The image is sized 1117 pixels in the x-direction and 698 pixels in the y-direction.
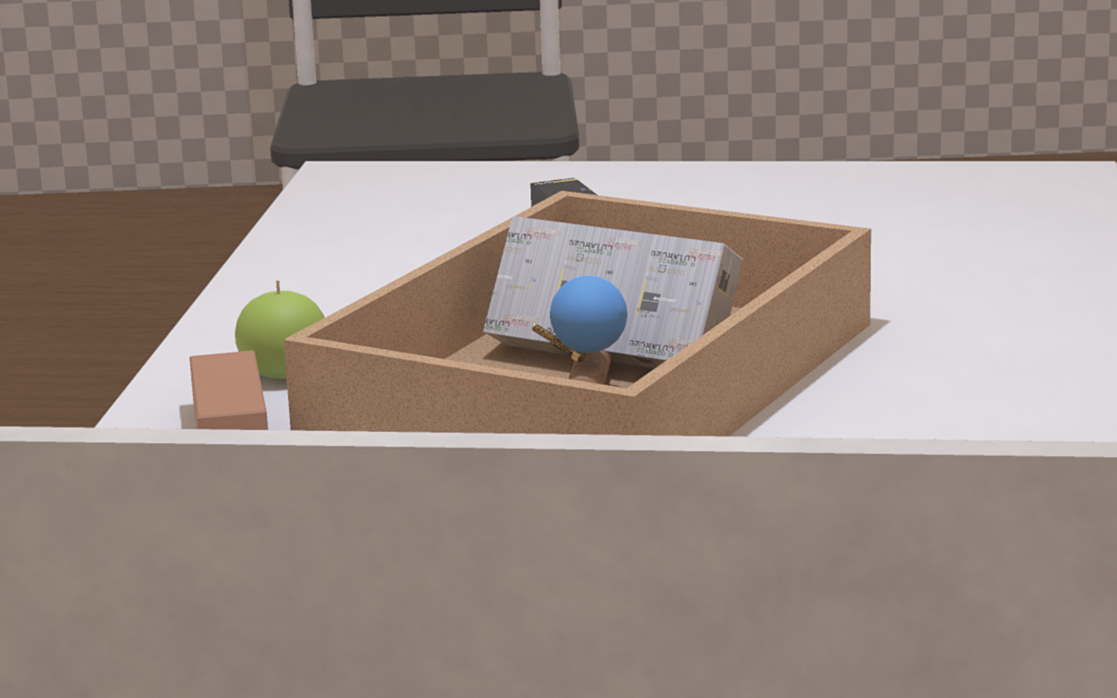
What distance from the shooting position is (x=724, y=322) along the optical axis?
1.669 meters

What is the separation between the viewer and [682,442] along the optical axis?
4.180 feet

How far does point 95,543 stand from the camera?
1321mm

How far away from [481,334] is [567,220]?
0.146 m

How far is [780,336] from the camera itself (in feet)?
5.686

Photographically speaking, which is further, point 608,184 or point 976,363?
point 608,184

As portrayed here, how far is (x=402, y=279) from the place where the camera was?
1778 mm

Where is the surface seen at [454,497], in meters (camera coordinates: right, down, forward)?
(-0.053, 0.076, 1.288)

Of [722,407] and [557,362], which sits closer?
[722,407]

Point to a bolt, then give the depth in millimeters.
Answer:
[558, 343], 1748 millimeters

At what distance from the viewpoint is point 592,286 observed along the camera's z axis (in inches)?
67.39

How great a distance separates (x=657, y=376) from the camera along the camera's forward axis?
5.172 ft

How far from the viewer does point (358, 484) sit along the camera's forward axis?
129.2 cm

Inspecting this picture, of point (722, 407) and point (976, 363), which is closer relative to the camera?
point (722, 407)

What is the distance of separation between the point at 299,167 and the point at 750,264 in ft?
5.727

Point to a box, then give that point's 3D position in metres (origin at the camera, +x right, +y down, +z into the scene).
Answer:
(637, 264), at (0.056, -0.059, 1.782)

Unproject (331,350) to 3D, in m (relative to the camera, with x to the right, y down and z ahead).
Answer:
(-0.148, 0.001, 1.648)

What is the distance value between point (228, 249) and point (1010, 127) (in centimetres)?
159.7

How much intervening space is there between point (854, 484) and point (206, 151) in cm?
391.6
